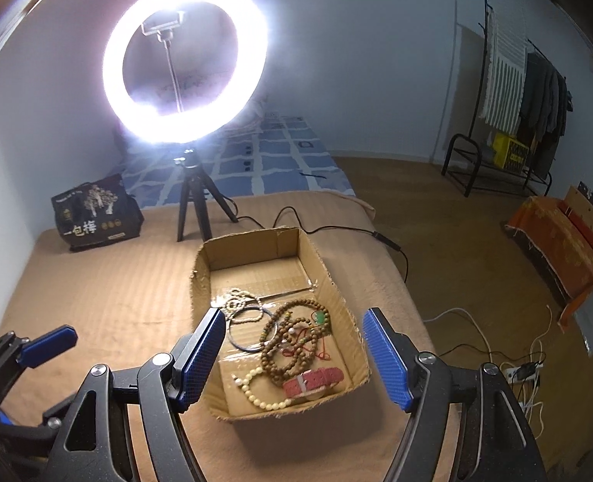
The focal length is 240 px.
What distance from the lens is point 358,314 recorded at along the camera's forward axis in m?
0.330

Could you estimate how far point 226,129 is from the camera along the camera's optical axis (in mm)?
981

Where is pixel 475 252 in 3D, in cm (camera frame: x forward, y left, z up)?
(90.9, -86.7, -4.9)

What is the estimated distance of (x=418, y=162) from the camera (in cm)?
170.1

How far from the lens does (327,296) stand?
30.9 cm

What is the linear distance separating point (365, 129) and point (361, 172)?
0.379m

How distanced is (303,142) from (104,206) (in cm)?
78.9

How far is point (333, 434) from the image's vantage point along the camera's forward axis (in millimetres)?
201

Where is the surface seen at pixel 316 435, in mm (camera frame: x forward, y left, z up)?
(200, -23, -218)

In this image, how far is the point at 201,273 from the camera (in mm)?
327

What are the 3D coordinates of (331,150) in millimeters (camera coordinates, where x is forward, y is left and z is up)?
(1628, -254, 661)

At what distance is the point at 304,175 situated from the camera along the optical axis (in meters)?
0.685

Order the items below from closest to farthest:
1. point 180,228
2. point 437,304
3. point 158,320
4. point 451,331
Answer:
point 158,320 < point 180,228 < point 451,331 < point 437,304

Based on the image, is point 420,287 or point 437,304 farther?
point 420,287

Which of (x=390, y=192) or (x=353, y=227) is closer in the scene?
(x=353, y=227)

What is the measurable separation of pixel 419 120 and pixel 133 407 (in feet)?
6.834

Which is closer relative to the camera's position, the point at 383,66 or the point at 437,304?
the point at 437,304

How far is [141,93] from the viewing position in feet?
0.799

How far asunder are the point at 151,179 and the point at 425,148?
6.268 ft

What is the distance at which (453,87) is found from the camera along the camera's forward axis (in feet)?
4.152

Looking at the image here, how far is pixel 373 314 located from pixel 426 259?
92.3 cm

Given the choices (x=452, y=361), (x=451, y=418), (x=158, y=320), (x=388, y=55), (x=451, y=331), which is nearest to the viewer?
(x=451, y=418)

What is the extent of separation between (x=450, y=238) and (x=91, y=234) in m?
1.362
